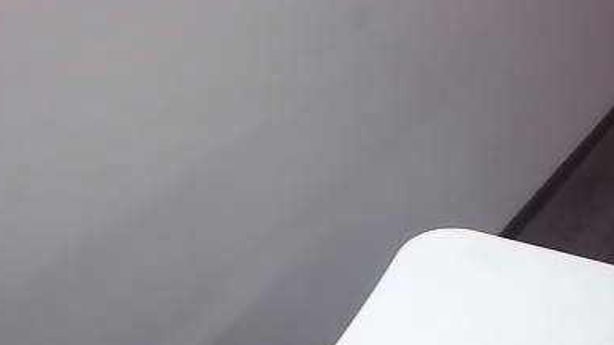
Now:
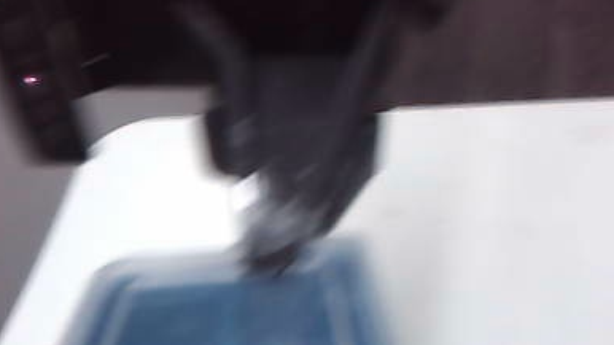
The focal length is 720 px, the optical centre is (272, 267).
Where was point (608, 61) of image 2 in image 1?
out of view
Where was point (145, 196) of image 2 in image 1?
[455, 298]
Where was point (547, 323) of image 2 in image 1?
out of view
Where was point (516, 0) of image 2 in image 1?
out of view
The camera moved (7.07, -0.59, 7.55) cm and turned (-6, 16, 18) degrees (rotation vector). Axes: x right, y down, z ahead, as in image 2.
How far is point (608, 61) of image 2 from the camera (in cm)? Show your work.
Same point in image 1: out of view, so can't triangulate
Depth by eye ≈ 164.0 cm
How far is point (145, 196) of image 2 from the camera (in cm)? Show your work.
Same point in image 1: (455, 298)
Lens distortion: small
Without the rotation = (455, 298) rotated by (6, -16, -18) degrees = (242, 198)
Parallax in x = 242 − 145 = 97 px
Pixels from centre = 242 − 272 = -30 px
Depth = (focal length × move right − pixels from centre × move ahead) ÷ parallax = (720 × 7.07 − (-30) × 7.55) ÷ 97 = (5090.4 − (-226.5)) ÷ 97 = 5316.9 ÷ 97 = 54.8 cm
